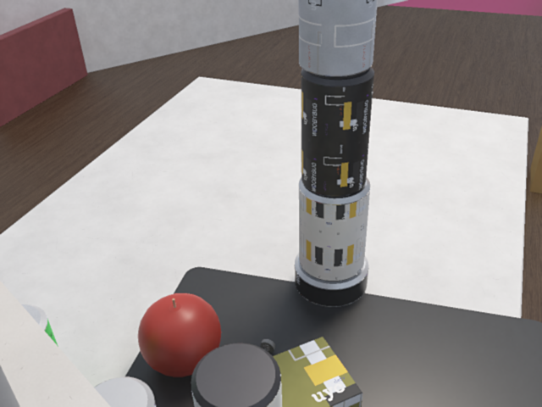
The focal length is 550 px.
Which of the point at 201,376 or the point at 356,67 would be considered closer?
the point at 201,376

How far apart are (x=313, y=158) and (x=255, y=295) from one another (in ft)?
0.653

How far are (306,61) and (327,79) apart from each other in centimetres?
2.3

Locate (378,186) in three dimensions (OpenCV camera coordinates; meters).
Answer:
(0.161, -0.025, 0.827)

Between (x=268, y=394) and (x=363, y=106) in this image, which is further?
(x=363, y=106)

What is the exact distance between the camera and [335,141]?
0.507 m

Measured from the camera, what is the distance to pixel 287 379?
51.4 cm

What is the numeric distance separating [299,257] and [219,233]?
6.24 inches

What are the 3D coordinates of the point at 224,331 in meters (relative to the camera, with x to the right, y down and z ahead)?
(-0.050, 0.139, 0.600)

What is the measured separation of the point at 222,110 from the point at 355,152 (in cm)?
58.5

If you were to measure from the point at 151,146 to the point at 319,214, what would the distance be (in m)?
0.485

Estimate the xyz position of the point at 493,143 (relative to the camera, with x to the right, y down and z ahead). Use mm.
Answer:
(370, -99, 922)

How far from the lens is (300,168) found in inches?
34.58

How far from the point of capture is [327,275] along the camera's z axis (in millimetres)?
599

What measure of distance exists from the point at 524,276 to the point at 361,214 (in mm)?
1511

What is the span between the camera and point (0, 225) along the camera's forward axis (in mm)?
2194

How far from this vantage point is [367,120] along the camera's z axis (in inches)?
20.08

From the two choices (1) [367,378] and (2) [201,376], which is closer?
(2) [201,376]

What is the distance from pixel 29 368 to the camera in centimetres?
21.1

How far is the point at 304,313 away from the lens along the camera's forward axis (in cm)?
61.8

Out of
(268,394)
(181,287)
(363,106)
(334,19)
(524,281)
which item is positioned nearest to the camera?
(268,394)

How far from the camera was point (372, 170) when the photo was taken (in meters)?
0.867

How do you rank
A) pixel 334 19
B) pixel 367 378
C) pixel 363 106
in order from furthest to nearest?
pixel 367 378
pixel 363 106
pixel 334 19
